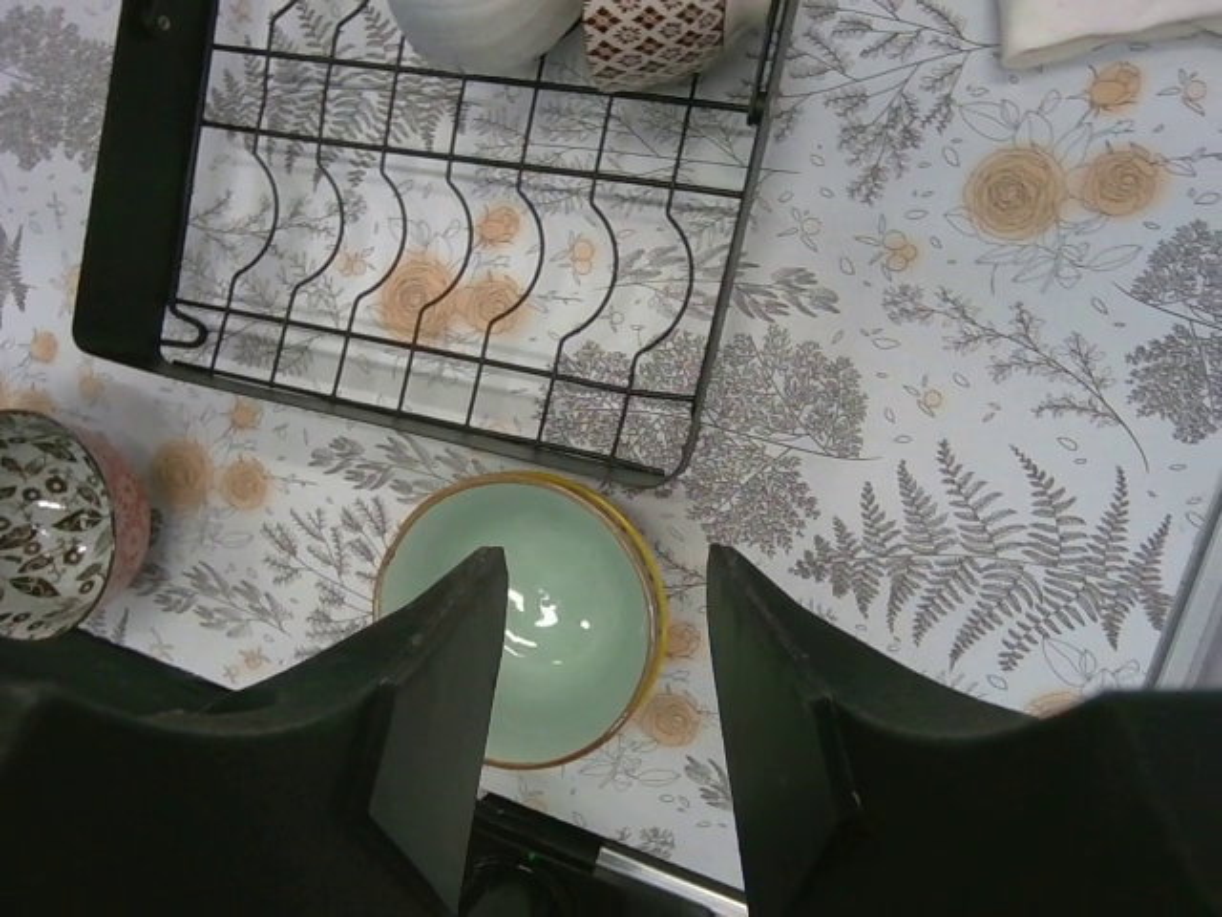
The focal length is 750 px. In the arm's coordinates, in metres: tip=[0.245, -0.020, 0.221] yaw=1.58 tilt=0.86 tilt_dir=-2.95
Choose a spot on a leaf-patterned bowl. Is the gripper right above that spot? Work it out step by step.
Leaf-patterned bowl: at (73, 505)
Going straight down, the gripper lands at: (701, 492)
Error right in the picture ≈ -0.354 m
Error up in the picture ≈ -0.014 m
Picture right, in the arm's axes = (cos(yaw), sin(yaw)) = (cos(1.58), sin(1.58)) = (-0.009, 1.000)
Picture up, in the arm's axes = (-sin(yaw), cos(yaw)) = (-1.000, -0.009)
Move = error right × picture right + error up × picture up = -0.354 × (-0.009, 1.000) + (-0.014) × (-1.000, -0.009) = (0.017, -0.354) m
Goal = tip + move = (0.245, -0.020) + (0.017, -0.354) = (0.262, -0.374) m
Length of the move = √(0.017² + (-0.354)²) = 0.354 m
Lined up (within 0.02 m)? 0.354 ≥ 0.02, so no
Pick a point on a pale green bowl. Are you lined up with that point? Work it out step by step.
Pale green bowl: at (583, 621)
Going straight down, the gripper lands at: (701, 492)
Error right in the picture ≈ -0.048 m
Error up in the picture ≈ -0.055 m
Picture right, in the arm's axes = (cos(yaw), sin(yaw)) = (cos(1.58), sin(1.58)) = (-0.009, 1.000)
Picture up, in the arm's axes = (-sin(yaw), cos(yaw)) = (-1.000, -0.009)
Move = error right × picture right + error up × picture up = -0.048 × (-0.009, 1.000) + (-0.055) × (-1.000, -0.009) = (0.055, -0.048) m
Goal = tip + move = (0.245, -0.020) + (0.055, -0.048) = (0.300, -0.068) m
Length of the move = √(0.055² + (-0.048)²) = 0.073 m
Lined up (within 0.02 m)? 0.073 ≥ 0.02, so no
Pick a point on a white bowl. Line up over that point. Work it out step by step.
White bowl: at (472, 37)
Going straight down, the gripper lands at: (701, 492)
Error right in the picture ≈ -0.079 m
Error up in the picture ≈ 0.176 m
Picture right, in the arm's axes = (cos(yaw), sin(yaw)) = (cos(1.58), sin(1.58)) = (-0.009, 1.000)
Picture up, in the arm's axes = (-sin(yaw), cos(yaw)) = (-1.000, -0.009)
Move = error right × picture right + error up × picture up = -0.079 × (-0.009, 1.000) + 0.176 × (-1.000, -0.009) = (-0.175, -0.081) m
Goal = tip + move = (0.245, -0.020) + (-0.175, -0.081) = (0.070, -0.101) m
Length of the move = √((-0.175)² + (-0.081)²) = 0.193 m
Lined up before moving (within 0.02 m)? 0.193 ≥ 0.02, so no
